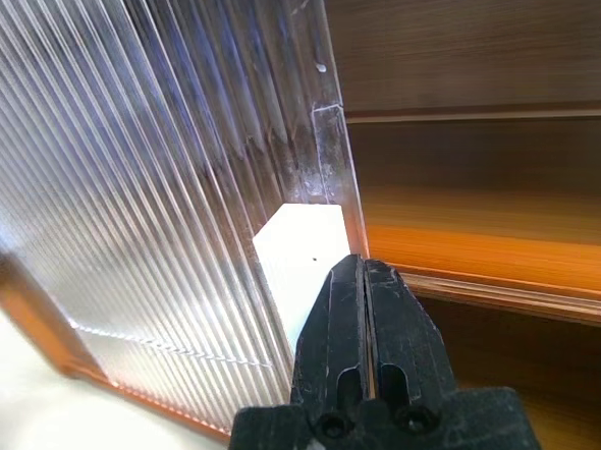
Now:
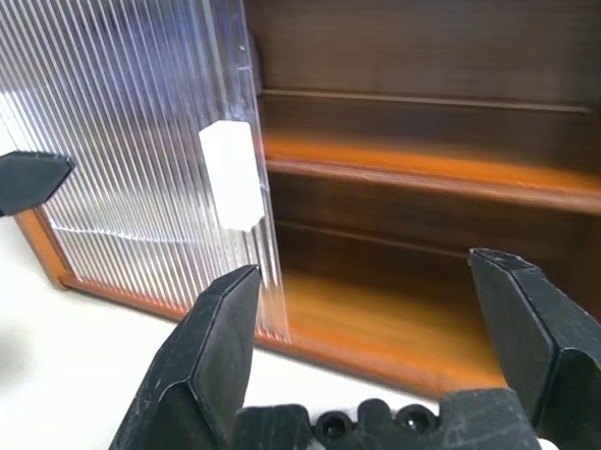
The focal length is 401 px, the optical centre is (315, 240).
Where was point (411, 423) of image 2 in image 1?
on the gripper
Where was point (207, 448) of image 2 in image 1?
on the gripper
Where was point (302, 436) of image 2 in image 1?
on the gripper
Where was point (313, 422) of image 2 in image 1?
on the gripper
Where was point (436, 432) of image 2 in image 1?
on the gripper
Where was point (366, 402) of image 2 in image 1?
on the gripper
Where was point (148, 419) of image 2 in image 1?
on the gripper
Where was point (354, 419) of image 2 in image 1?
on the gripper
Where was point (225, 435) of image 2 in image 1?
on the gripper
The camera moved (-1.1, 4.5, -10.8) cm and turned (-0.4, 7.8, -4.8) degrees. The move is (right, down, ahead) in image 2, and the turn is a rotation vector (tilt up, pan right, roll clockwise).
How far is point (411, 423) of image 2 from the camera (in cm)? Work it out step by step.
Same point in image 1: it moves with the camera, so can't triangulate
Estimated depth: about 6.5 cm
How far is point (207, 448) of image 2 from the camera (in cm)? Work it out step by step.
Same point in image 1: it moves with the camera, so can't triangulate
Estimated depth: about 7.5 cm
